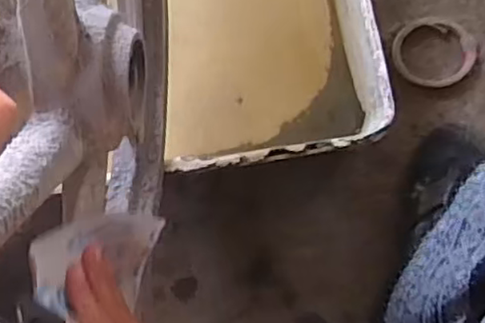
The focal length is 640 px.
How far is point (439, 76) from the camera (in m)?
0.74
